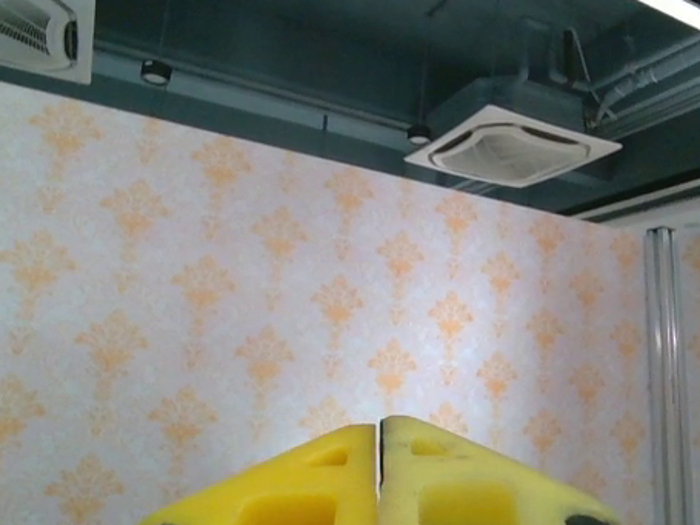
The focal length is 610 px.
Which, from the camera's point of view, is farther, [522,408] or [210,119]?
[210,119]

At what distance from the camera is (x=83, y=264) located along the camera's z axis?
554 millimetres

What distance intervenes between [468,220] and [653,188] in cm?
331.2

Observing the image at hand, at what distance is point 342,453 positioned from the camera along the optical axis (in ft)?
0.268

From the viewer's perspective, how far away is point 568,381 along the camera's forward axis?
766 mm

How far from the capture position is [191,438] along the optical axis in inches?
22.60

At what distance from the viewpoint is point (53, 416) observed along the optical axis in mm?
530

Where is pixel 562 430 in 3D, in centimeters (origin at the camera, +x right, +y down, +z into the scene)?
(26.5, 20.8, 75.1)

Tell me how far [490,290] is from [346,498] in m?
0.686

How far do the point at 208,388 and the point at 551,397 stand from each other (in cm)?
42.1

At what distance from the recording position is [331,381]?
63.8cm

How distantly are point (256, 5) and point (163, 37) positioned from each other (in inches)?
21.36

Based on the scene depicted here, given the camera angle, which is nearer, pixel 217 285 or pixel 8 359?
pixel 8 359

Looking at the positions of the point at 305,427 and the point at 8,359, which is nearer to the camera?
the point at 8,359

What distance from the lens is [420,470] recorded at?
7.5cm

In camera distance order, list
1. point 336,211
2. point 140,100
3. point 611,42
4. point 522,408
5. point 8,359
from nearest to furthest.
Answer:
point 8,359 → point 336,211 → point 522,408 → point 611,42 → point 140,100

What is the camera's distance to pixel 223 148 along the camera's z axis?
0.618 m

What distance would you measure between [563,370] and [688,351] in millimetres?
195

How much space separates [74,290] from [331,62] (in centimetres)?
328.8

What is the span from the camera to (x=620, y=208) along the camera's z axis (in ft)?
12.863

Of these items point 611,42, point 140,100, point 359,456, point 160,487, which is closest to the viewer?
point 359,456

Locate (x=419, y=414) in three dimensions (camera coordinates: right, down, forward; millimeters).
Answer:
(77, 167, 673)

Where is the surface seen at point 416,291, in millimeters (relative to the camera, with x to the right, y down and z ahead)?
(76, 33, 692)
